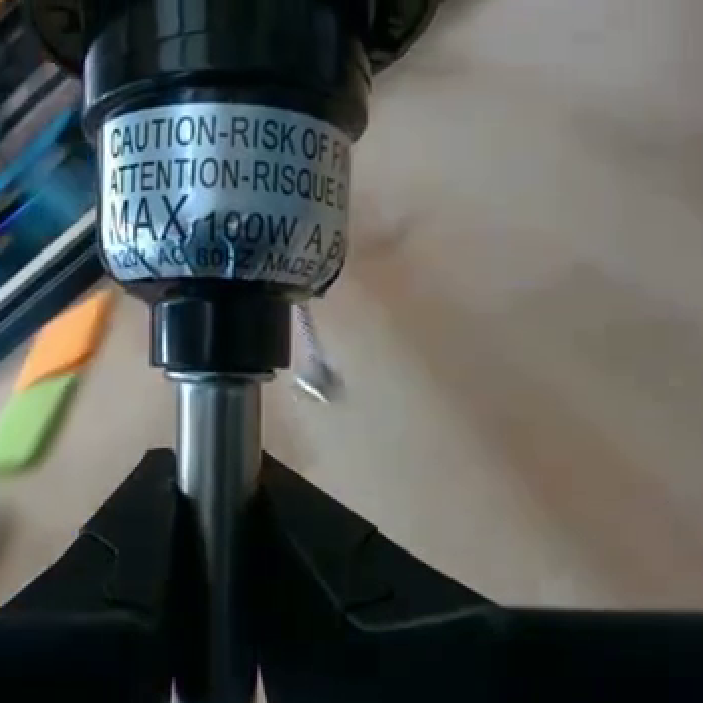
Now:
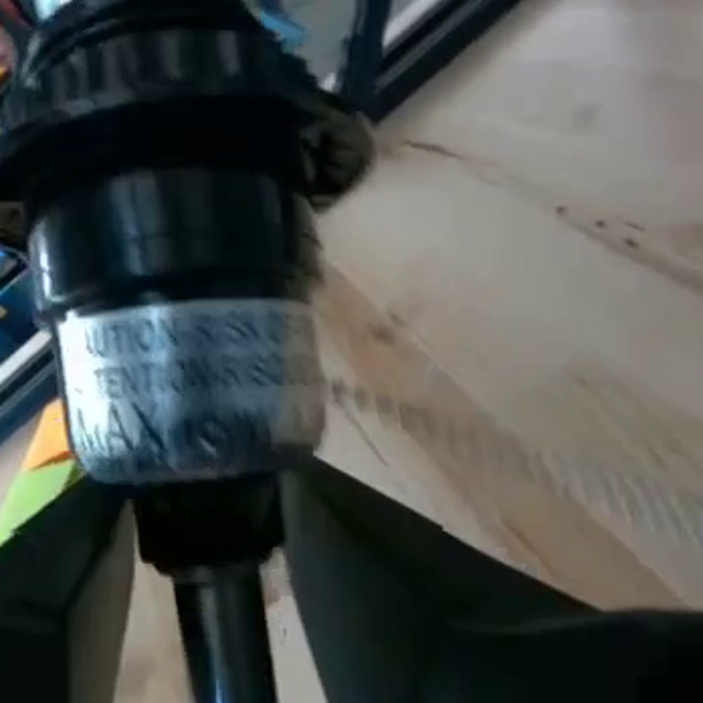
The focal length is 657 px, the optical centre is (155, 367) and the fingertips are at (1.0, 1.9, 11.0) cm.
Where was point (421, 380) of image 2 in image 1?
[418, 286]
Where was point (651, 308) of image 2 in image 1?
[655, 216]
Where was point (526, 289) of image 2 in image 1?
[530, 201]
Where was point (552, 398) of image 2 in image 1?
[546, 299]
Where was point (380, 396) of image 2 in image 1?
[376, 301]
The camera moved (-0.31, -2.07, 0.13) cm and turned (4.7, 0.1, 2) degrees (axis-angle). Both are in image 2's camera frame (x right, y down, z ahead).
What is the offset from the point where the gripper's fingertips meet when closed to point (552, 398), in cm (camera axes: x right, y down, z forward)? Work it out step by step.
In image 1: (546, 299)
Lens distortion: small
With the camera's turn undone = (546, 299) rotated by (-4.7, -0.1, -2) degrees = (540, 340)
Parallax in y = 340 - 398 = -58 px
Pixels from centre = 340 - 367 = -27 px
Depth = (focal length · move down - pixels from centre · move ahead) / parallax = (657 · (-2.07) - (-27) · 0.13) / (-58) = (-1359.99 - (-3.51)) / (-58) = -1356.48 / (-58) = 23.4 cm
Right of the camera ≈ 14.3 cm
Down from the camera ≈ 1.1 cm
Offset = (right, down, depth) - fingertips = (14.3, 1.1, 23.4) - (1.0, 1.9, 11.0) = (13.3, -0.8, 12.4) cm
Between the fingers? no
